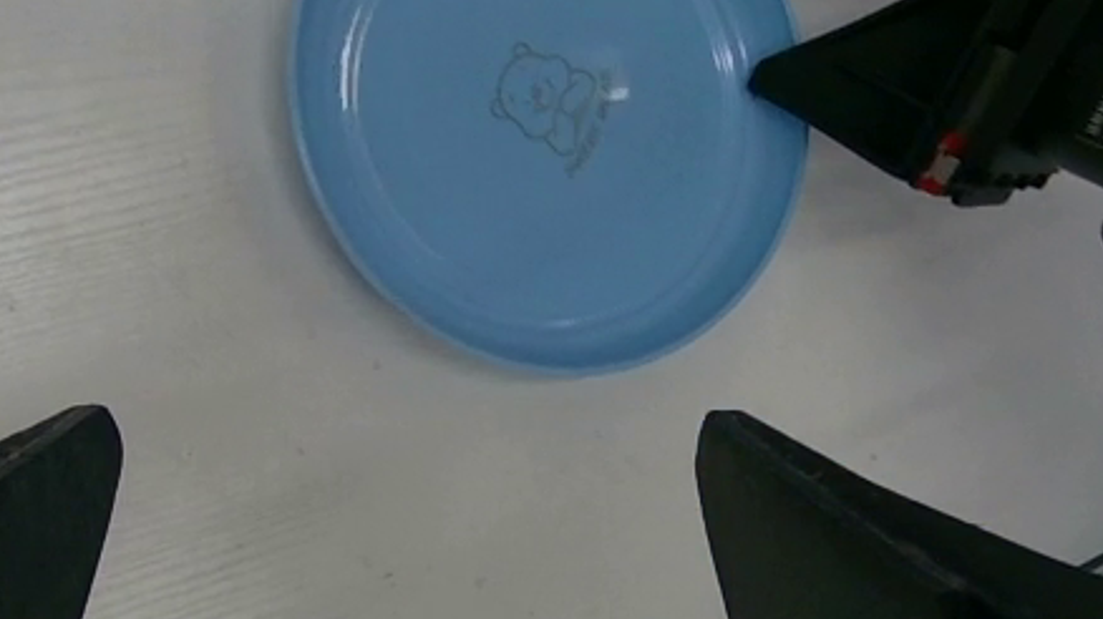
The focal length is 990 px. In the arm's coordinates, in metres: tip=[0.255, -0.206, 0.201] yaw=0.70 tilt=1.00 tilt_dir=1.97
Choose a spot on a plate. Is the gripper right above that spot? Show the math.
Plate: at (535, 174)
Where the gripper would land: (192, 394)
Offset right in the image ≈ 0.120 m
Offset up in the image ≈ 0.078 m
Image right, in the arm's axes = (cos(yaw), sin(yaw)) = (cos(0.70), sin(0.70)) = (0.765, 0.644)
Image up, in the arm's axes = (-sin(yaw), cos(yaw)) = (-0.644, 0.765)
Move = offset right × image right + offset up × image up = 0.120 × (0.765, 0.644) + 0.078 × (-0.644, 0.765) = (0.042, 0.137) m
New position = tip + move = (0.255, -0.206) + (0.042, 0.137) = (0.297, -0.069) m
Length of the move = √(0.042² + 0.137²) = 0.143 m
Lined up (within 0.02 m)? 0.143 ≥ 0.02, so no
